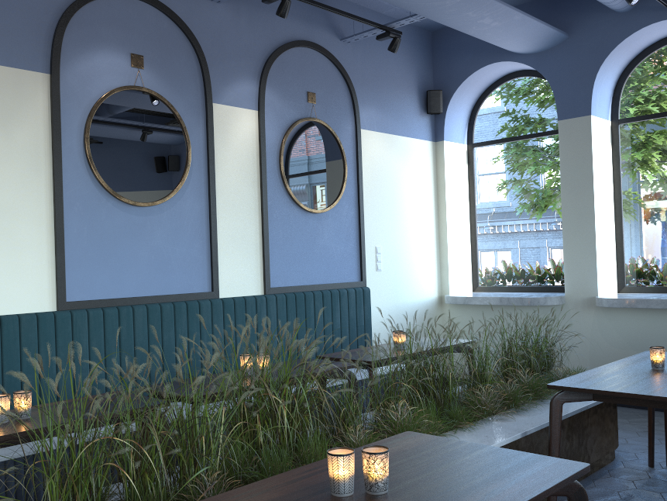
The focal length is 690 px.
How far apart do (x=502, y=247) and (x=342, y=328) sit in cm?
238

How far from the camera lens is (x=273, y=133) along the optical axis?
19.1ft

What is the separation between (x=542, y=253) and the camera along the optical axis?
7.33m

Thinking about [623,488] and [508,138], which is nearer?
[623,488]

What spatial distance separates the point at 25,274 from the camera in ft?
13.9

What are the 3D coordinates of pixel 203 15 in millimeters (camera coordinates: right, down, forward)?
(-1015, -1826, 5332)

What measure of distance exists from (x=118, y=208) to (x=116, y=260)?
37cm

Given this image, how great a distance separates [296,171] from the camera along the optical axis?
6002mm

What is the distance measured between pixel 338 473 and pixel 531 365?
3.20 meters

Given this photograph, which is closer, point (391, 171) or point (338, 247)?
point (338, 247)

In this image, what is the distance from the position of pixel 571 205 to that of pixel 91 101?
4.41 metres

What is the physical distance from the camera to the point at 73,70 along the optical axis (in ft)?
14.8

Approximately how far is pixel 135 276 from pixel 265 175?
1469mm

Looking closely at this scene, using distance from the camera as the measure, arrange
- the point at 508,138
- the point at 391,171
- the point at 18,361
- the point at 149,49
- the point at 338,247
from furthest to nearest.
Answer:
the point at 508,138
the point at 391,171
the point at 338,247
the point at 149,49
the point at 18,361

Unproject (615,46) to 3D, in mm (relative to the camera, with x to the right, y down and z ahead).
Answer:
(2552, -1849, 6303)

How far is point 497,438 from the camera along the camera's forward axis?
3537 mm

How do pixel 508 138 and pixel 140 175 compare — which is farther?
pixel 508 138

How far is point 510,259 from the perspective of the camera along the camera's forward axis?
758 cm

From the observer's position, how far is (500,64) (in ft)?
23.6

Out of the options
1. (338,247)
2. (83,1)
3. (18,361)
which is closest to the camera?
(18,361)

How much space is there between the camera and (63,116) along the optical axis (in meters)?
4.46

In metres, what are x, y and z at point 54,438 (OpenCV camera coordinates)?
(-1.60, 1.08, 3.89)

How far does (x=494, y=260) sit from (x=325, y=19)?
127 inches
